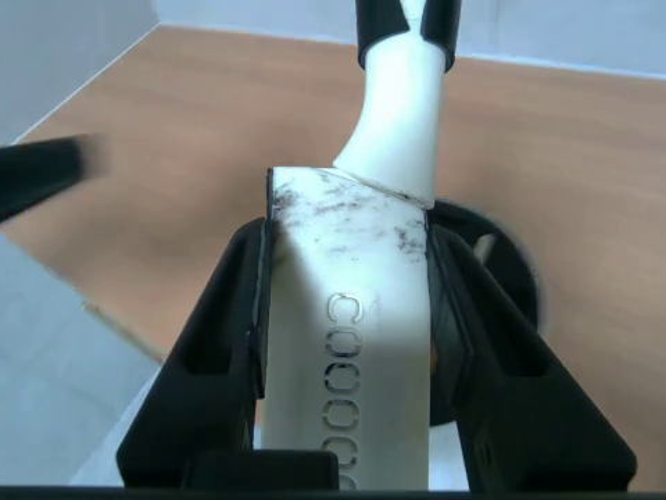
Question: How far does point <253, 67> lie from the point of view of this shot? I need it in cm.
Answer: Its depth is about 83.0 cm.

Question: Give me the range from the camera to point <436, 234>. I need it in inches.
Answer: 4.8 in or so.

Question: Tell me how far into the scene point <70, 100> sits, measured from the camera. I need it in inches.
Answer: Its depth is about 37.3 in.

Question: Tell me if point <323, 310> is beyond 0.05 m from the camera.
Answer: Yep.

